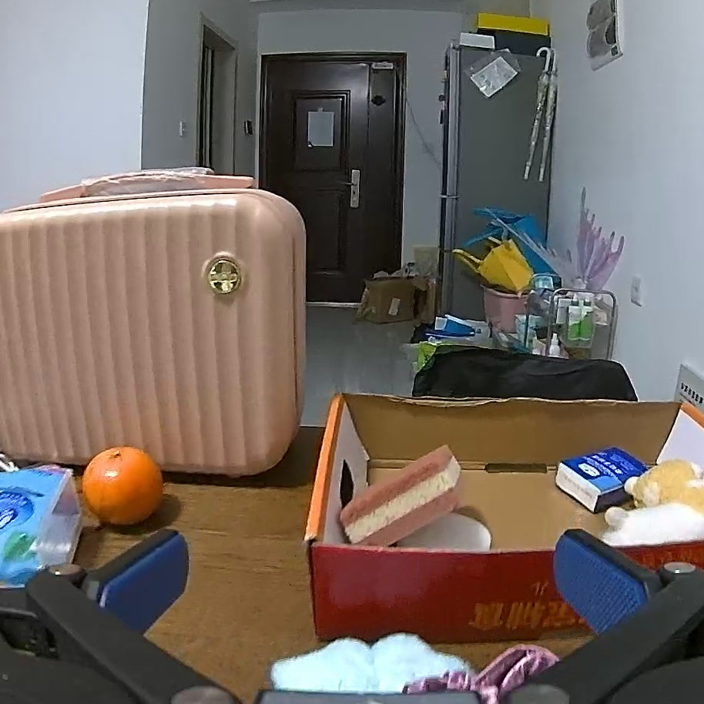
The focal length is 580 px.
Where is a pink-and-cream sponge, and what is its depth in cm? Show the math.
Location: (403, 506)
Opposite edges: (390, 478), (418, 529)
Apparent size = √((418 - 390)² + (529 - 478)²) = 58 px
True size ≈ 3.3 cm
Depth = focal length · true size / apparent size = 580 · 3.3 / 58 = 33.0 cm
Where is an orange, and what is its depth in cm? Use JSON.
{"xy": [122, 484], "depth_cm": 38.4}
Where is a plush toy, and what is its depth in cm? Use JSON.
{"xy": [677, 506], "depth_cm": 34.9}
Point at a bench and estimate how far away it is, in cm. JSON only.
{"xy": [238, 533], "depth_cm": 40.3}
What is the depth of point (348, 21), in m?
3.89
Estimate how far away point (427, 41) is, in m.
3.95
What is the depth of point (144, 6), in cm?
205.8
